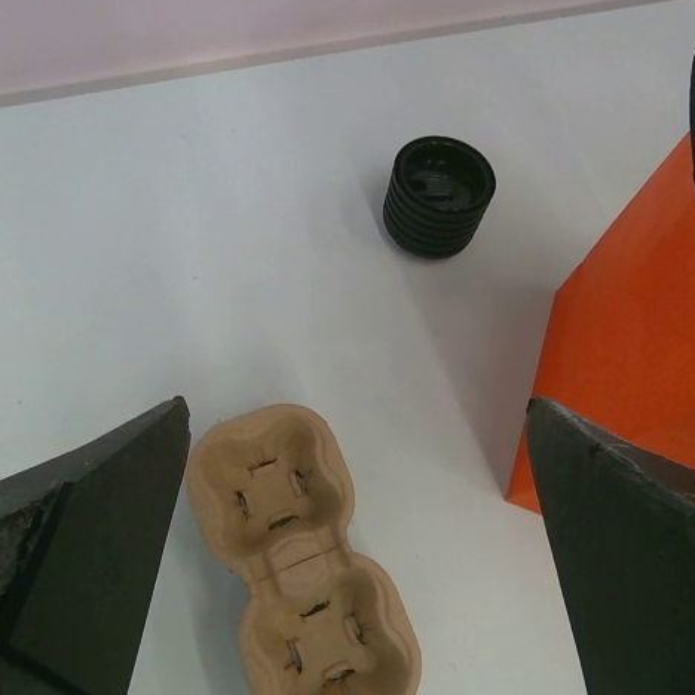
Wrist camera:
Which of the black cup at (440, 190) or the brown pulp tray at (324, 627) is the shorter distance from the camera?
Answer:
brown pulp tray
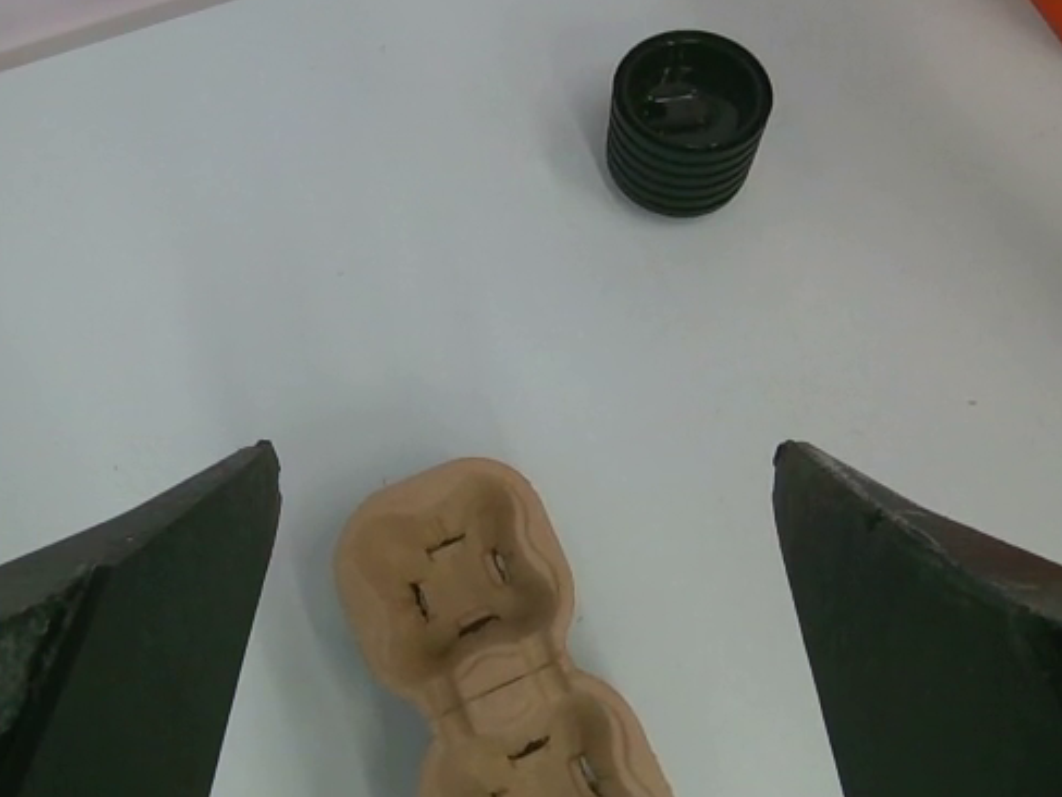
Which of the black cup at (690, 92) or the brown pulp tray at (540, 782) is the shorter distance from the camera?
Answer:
brown pulp tray
